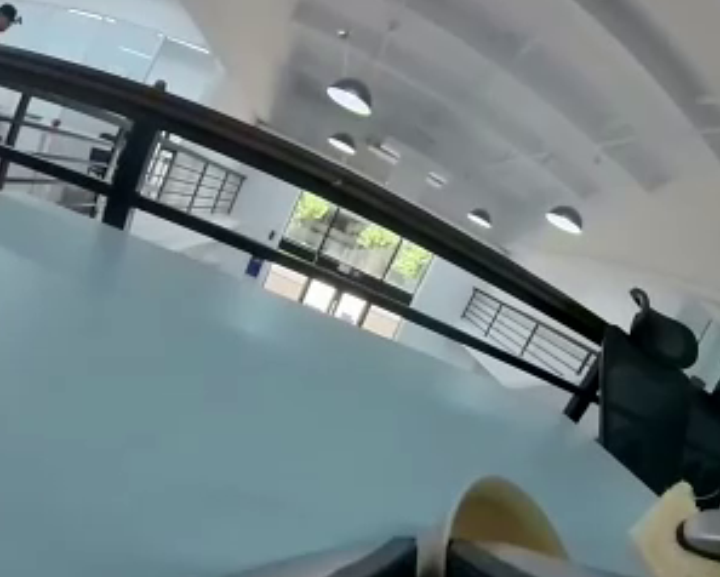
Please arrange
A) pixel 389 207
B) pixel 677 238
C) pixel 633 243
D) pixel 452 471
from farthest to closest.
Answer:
pixel 633 243 → pixel 677 238 → pixel 389 207 → pixel 452 471

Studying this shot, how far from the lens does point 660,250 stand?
12.808 ft

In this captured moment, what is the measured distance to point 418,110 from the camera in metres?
5.62

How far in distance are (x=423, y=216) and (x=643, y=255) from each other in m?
4.96

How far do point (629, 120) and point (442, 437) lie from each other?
4941mm

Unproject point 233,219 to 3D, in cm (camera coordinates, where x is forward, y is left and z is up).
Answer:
(727.5, 245.3, 137.7)

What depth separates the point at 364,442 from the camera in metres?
0.29

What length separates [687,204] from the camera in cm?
368.3

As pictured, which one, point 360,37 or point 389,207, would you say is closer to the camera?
point 389,207

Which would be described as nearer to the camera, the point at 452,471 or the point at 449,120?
the point at 452,471

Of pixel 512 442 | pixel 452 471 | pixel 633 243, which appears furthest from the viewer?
pixel 633 243

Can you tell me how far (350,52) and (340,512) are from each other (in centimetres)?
591.6

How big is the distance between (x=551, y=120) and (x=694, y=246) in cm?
245.2

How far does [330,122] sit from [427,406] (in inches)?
282.48

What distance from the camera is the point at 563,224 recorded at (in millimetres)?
4492

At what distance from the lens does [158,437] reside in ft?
0.66

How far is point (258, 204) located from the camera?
729.4 centimetres

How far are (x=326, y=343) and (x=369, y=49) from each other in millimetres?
5434

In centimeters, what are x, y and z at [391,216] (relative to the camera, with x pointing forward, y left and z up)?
(82.8, -6.8, 16.1)

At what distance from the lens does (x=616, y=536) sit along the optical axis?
0.870ft

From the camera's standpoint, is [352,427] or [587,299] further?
[587,299]

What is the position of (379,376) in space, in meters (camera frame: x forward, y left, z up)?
(0.469, -0.024, -0.115)

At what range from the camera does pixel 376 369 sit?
19.56 inches
